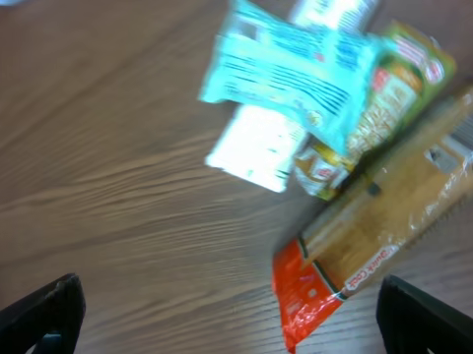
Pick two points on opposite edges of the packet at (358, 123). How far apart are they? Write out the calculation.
Physical size ≈ 13.9 cm
Endpoints: (303, 188), (430, 40)
Size in pixels = √((430 - 303)² + (188 - 40)²) = 195 px
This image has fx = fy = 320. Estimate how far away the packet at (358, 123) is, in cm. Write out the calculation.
Depth = focal length × physical size / size in pixels = 320 × 13.9 / 195 = 22.8 cm
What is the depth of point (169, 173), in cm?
34.1
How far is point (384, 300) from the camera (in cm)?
9.1
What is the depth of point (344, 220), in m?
0.260
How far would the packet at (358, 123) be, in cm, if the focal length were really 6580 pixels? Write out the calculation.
Depth = focal length × physical size / size in pixels = 6580 × 13.9 / 195 = 469.0 cm
